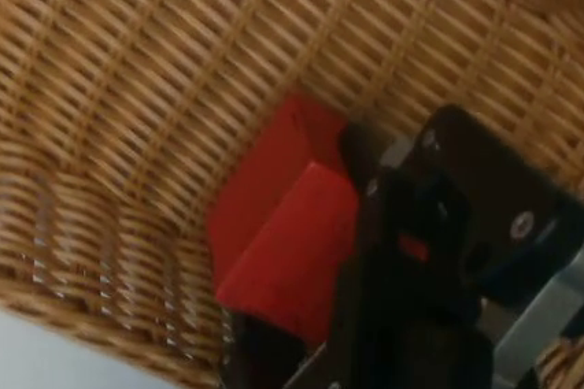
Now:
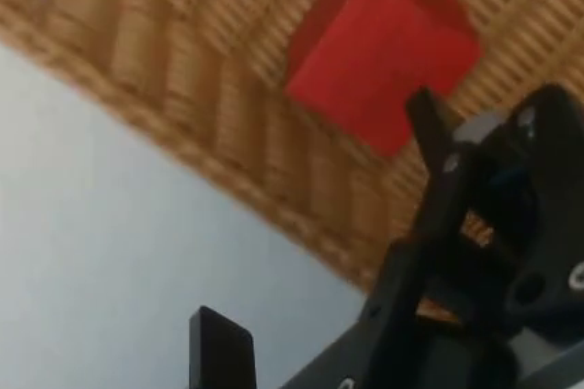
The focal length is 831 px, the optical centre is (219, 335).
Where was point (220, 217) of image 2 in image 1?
hidden
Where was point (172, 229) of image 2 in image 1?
[102, 373]
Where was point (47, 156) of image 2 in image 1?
out of view
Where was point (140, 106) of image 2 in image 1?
[20, 289]
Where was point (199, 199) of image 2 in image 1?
hidden
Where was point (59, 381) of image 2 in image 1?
out of view
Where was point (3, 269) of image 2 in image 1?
out of view
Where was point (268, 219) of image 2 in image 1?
[191, 386]
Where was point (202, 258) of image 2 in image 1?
out of view
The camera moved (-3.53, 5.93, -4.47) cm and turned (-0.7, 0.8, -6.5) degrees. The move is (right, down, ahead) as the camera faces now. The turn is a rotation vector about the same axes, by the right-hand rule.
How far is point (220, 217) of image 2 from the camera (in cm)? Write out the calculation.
In image 1: hidden, so can't triangulate
Estimated depth ≈ 41.3 cm
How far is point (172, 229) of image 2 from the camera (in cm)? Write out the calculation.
In image 1: (102, 373)
Lens distortion: small
Without the rotation = (102, 373) rotated by (0.7, -0.8, 6.5) degrees = (87, 349)
Shift in y = 349 - 229 = 120 px
Pixels from centre = 349 - 335 = 14 px
Depth = (focal length · move down - pixels from centre · move ahead) / shift = (831 · 5.93 - 14 · (-4.47)) / 120 = (4927.83 - (-62.58)) / 120 = 4990.41 / 120 = 41.6 cm
